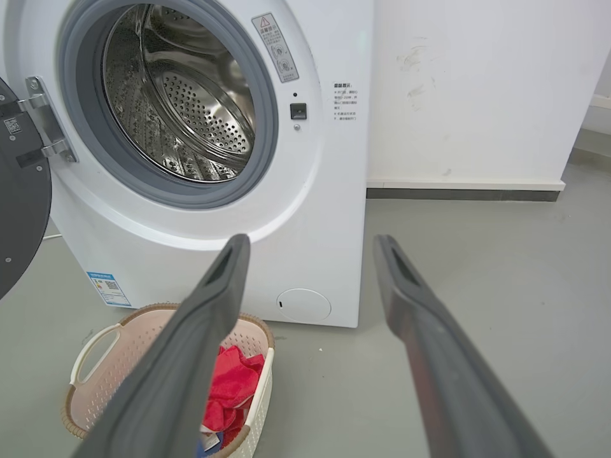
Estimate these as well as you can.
Operator: Farther one, the spot at pixel (591, 117) or the spot at pixel (97, 29)?
Robot: The spot at pixel (591, 117) lies farther out.
Operator: For this image, is the camera closer to the spot at pixel (524, 89) or not, when compared with the spot at pixel (132, 221)? Reply YES or NO.
Robot: NO
Operator: Does the spot at pixel (595, 425) sit beyond the 330 millimetres mark from the camera? Reply YES or NO.
Robot: YES
Operator: In this photo, does the spot at pixel (315, 194) lie less than 880 millimetres from the point the shot was taken from? Reply YES or NO.
Robot: YES
Operator: Would the spot at pixel (337, 345) be more than 1000 millimetres from the camera in this shot? Reply YES or NO.
Robot: NO
